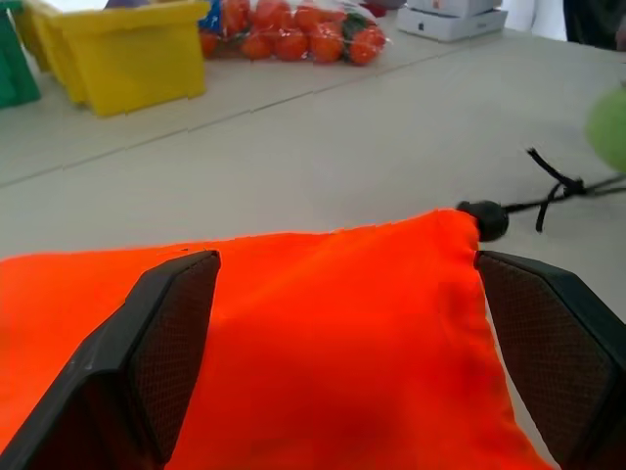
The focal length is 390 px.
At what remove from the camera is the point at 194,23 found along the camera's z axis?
1.067ft

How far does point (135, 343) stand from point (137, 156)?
0.241 m

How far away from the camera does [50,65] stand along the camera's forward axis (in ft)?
0.985

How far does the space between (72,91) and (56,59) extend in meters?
0.025

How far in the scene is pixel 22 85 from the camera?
1.071 ft

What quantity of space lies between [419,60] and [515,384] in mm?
471

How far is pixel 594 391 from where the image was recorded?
0.061 meters

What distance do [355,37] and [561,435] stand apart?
439 millimetres

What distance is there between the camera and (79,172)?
24.9 centimetres

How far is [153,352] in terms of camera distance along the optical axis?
0.064m

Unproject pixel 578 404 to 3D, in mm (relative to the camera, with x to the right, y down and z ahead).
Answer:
(45, 28, 64)

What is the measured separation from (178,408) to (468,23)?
2.099 feet

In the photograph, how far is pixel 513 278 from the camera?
3.34 inches

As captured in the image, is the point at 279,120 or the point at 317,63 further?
the point at 317,63

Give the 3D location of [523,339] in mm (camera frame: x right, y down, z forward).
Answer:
(45, 22, 80)

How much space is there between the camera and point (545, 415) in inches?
2.87

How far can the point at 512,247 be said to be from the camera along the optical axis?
0.198 meters

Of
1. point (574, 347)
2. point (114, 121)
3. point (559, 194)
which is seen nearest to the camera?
point (574, 347)

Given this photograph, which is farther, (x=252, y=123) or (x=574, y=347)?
(x=252, y=123)

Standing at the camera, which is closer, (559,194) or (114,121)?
(559,194)

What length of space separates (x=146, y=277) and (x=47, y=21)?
0.300m

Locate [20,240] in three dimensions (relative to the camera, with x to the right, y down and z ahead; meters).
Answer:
(-0.146, 0.002, 0.191)

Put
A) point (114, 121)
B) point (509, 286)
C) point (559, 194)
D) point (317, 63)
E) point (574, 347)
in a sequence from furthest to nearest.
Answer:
point (317, 63)
point (114, 121)
point (559, 194)
point (509, 286)
point (574, 347)
